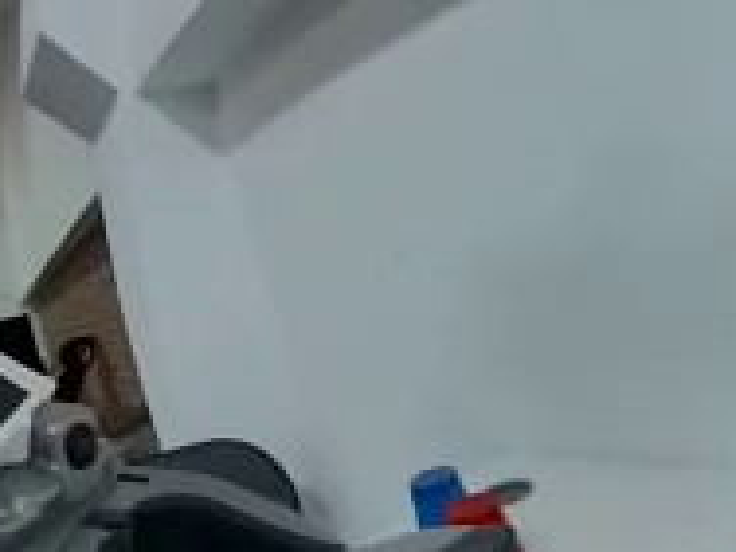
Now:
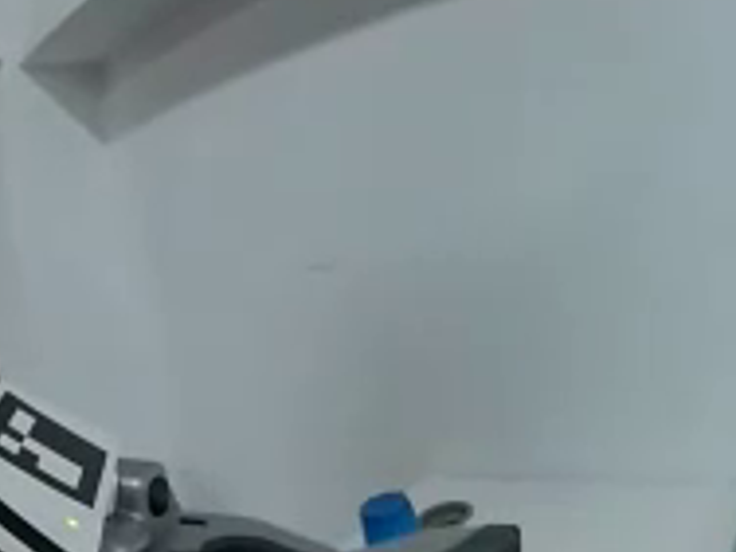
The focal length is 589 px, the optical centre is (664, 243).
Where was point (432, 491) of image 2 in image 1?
[498, 468]
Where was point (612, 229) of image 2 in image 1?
[657, 201]
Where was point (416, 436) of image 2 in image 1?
[492, 415]
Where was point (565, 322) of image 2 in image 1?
[618, 300]
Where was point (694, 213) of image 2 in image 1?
out of view
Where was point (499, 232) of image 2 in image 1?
[552, 212]
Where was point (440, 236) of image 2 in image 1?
[501, 219]
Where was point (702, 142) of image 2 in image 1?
out of view
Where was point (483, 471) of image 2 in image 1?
[552, 451]
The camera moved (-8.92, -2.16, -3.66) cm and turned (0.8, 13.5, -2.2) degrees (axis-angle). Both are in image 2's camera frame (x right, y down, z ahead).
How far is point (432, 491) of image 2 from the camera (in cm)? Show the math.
Same point in image 1: (498, 468)
Lens distortion: too large to triangulate
Depth ~ 66.6 cm
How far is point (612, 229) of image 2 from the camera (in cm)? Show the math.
Same point in image 1: (657, 201)
Lens distortion: small
Without the rotation = (657, 201) rotated by (-0.8, -13.5, 2.2) degrees = (517, 205)
Parallax in x = 517 - 612 = -95 px
Pixels from centre = 517 - 664 = -147 px
Depth = (focal length * move right - pixels from centre * move ahead) / parallax = (589 * (-8.92) - (-147) * (-3.66)) / (-95) = (-5253.88 - 538.02) / (-95) = -5791.9 / (-95) = 61.0 cm
